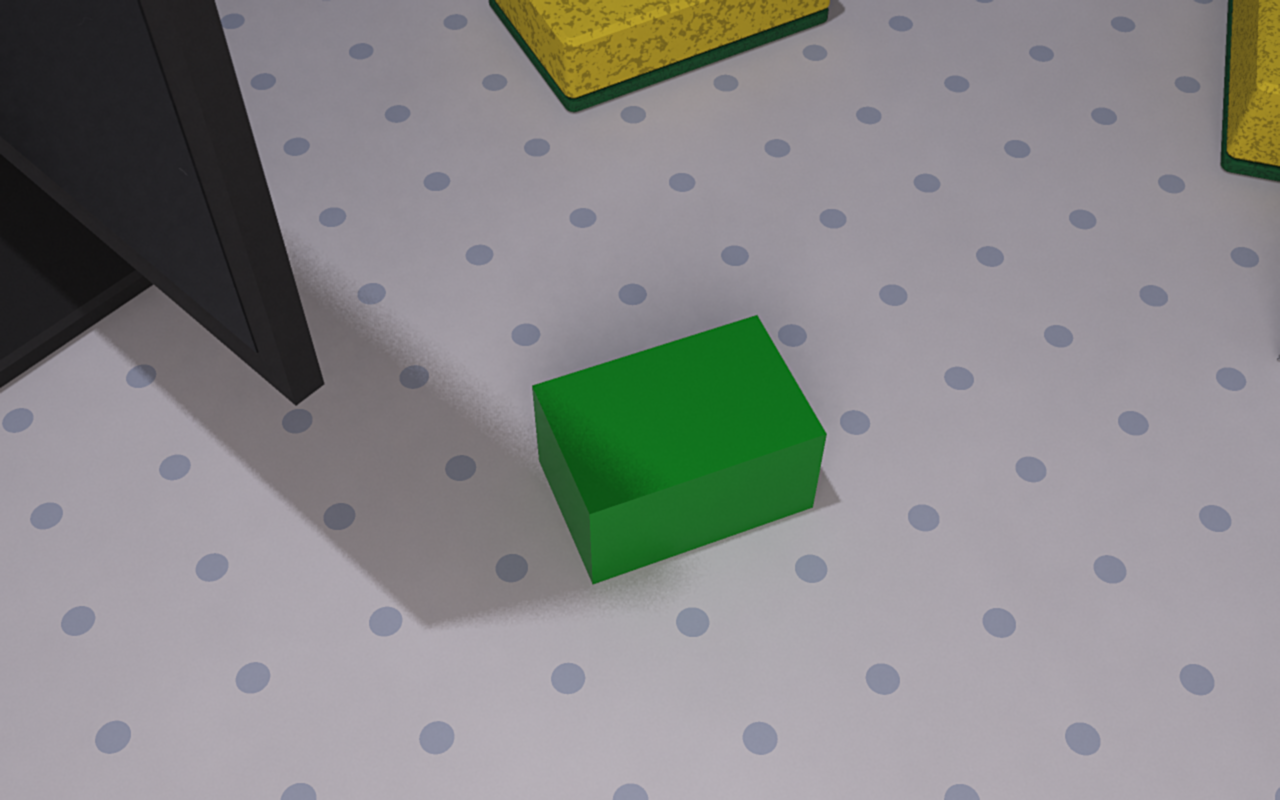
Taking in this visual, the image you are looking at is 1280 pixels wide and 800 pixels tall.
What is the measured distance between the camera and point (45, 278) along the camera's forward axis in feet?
1.505

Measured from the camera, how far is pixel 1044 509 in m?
0.421

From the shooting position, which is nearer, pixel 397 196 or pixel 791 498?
pixel 791 498

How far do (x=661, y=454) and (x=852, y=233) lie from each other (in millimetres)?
138

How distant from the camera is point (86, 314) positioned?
0.453m

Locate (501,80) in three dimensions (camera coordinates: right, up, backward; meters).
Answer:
(-0.051, 0.117, -0.530)

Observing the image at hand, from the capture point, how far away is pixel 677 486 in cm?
38.2

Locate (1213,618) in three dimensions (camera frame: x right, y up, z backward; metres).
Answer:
(0.159, -0.061, -0.400)

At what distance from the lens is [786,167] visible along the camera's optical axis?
1.653ft

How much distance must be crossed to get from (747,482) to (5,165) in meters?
0.281

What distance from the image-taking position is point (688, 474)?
0.383 metres

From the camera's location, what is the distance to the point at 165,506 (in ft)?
1.379

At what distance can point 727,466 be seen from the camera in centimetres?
38.4

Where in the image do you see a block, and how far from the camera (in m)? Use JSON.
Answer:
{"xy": [677, 447], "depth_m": 0.388}

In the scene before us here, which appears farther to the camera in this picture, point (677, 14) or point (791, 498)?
point (677, 14)

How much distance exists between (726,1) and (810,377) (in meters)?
0.152

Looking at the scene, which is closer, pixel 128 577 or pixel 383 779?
pixel 383 779

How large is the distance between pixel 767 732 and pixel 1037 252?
197mm
